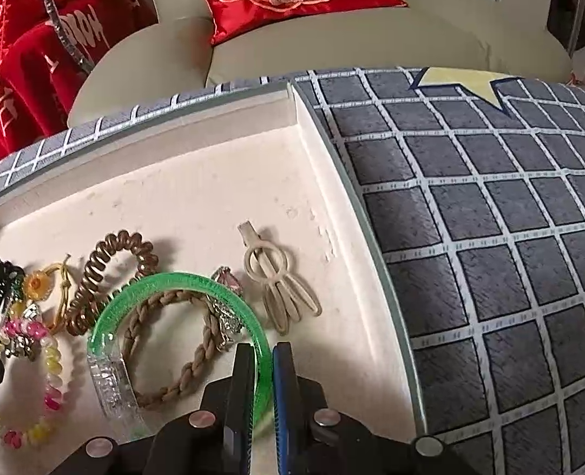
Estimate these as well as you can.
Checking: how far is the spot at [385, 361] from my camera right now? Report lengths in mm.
121

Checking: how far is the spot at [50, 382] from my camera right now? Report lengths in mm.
123

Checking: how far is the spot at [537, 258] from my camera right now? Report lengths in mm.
145

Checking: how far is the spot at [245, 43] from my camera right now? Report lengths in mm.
539

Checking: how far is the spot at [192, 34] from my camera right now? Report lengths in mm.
603

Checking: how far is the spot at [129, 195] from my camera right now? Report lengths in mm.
196

